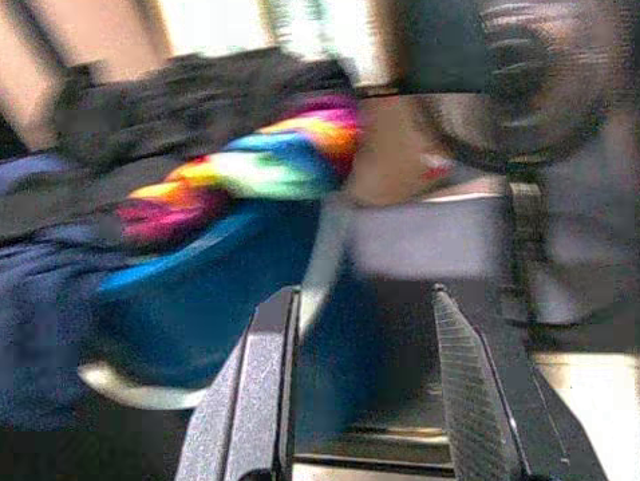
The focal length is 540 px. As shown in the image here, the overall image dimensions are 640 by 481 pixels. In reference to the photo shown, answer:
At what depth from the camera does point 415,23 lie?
1.674 feet

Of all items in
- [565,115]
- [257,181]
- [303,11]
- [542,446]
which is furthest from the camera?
[565,115]

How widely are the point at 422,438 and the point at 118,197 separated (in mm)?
350

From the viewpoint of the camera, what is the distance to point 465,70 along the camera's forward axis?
1.729 feet

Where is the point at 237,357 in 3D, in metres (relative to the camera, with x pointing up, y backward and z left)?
(-0.018, -0.082, 0.012)

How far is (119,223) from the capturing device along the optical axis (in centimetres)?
33.9

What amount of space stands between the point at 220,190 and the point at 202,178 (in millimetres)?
13

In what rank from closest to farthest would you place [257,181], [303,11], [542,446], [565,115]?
1. [542,446]
2. [257,181]
3. [303,11]
4. [565,115]

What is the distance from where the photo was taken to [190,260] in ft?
1.06

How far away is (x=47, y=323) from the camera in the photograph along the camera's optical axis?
0.32 meters

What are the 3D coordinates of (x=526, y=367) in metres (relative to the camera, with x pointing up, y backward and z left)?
(-0.019, -0.081, -0.031)

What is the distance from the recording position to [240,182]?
33.0 cm

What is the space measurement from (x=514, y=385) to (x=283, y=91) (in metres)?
0.35

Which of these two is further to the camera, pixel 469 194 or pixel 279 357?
pixel 469 194

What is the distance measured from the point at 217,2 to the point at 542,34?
0.47 meters

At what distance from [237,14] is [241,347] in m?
0.52

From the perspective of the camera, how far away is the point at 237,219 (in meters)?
0.34

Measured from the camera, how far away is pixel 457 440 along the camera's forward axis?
9.1 centimetres

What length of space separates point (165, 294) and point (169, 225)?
4.1cm

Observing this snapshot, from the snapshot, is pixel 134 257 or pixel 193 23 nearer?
pixel 134 257

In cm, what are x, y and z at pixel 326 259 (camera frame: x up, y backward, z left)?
(-1.4, -39.6, -0.4)

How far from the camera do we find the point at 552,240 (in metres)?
0.99

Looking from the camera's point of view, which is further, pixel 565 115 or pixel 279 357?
pixel 565 115
